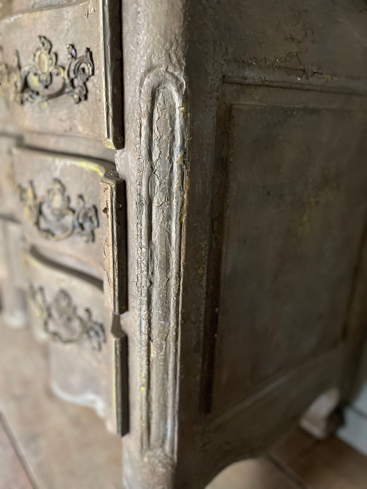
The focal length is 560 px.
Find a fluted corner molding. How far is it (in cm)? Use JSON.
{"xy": [160, 256], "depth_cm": 62.5}
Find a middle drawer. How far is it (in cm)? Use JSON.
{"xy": [61, 206], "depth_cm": 75.1}
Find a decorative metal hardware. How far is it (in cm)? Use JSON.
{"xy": [58, 212], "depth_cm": 75.6}
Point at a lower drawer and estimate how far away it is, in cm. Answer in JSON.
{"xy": [80, 339], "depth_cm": 82.6}
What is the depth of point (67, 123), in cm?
69.9
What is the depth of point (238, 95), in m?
0.615
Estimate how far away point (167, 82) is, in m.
0.571
